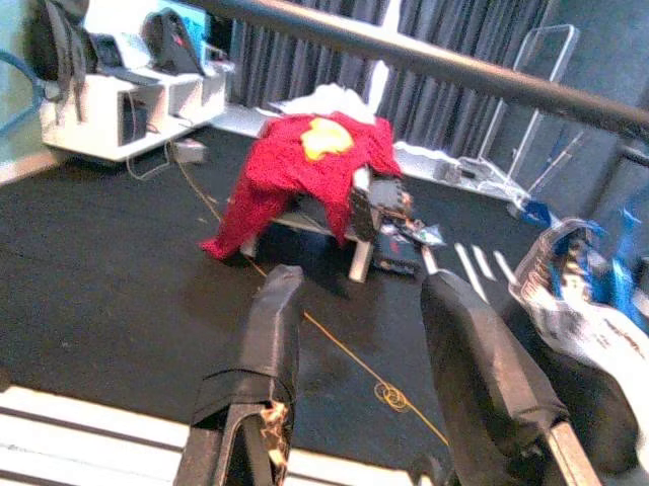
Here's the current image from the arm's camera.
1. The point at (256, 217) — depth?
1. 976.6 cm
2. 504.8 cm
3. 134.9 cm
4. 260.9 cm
3
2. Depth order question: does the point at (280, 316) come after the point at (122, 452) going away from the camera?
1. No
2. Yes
1
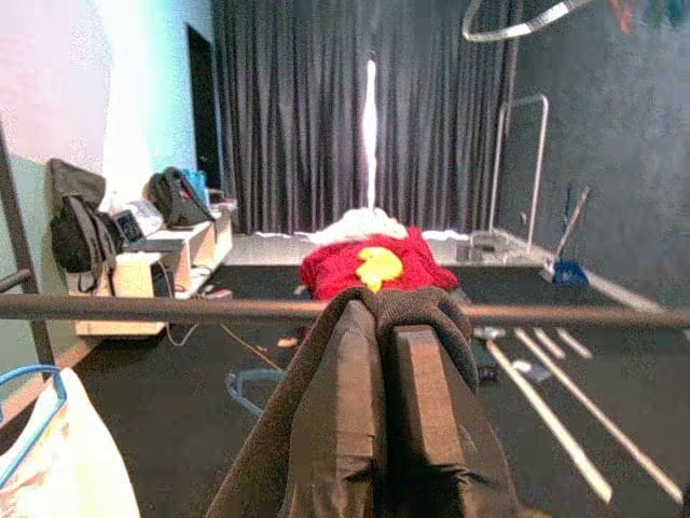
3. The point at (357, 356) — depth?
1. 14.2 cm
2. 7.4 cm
2
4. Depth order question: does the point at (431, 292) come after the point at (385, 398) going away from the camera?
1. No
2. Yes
2
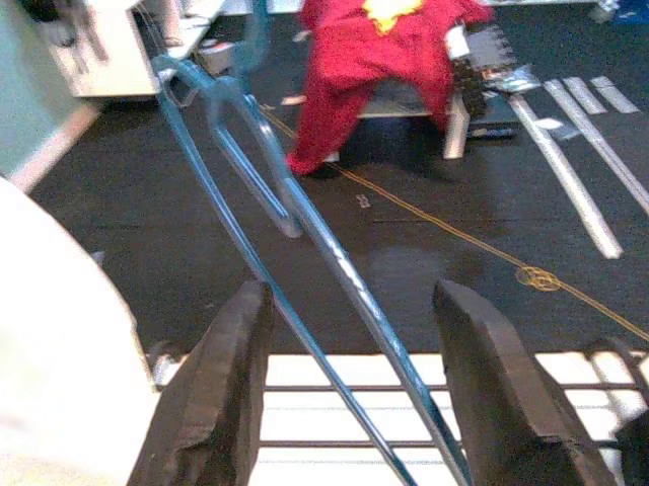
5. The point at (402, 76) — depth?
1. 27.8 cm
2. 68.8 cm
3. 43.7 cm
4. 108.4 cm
4
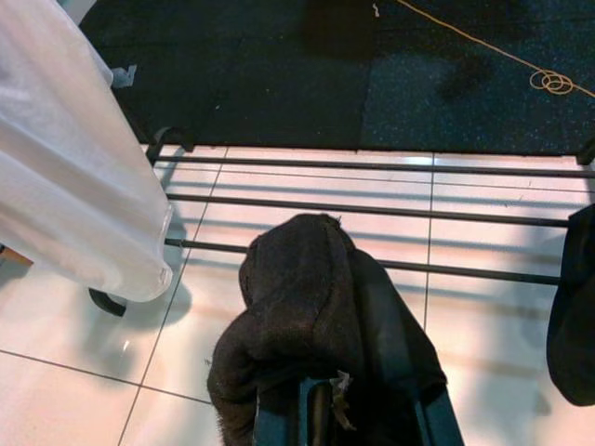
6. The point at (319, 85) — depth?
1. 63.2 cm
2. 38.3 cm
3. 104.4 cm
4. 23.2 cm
3
